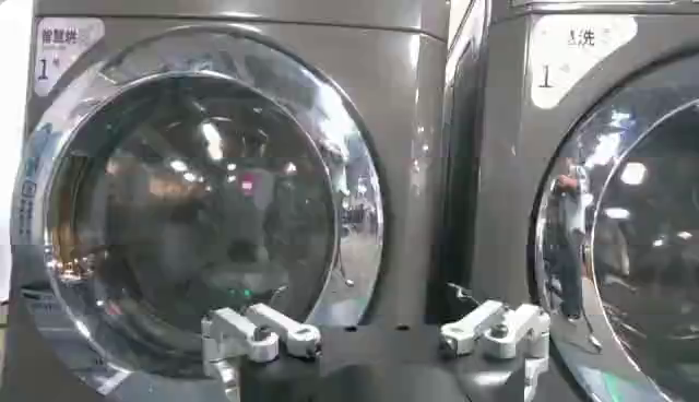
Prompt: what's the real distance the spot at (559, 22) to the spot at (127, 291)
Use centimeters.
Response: 75.1

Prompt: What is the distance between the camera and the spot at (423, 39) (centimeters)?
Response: 53.4

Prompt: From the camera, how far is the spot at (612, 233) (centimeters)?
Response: 50.8

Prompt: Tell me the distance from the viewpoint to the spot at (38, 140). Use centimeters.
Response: 53.4

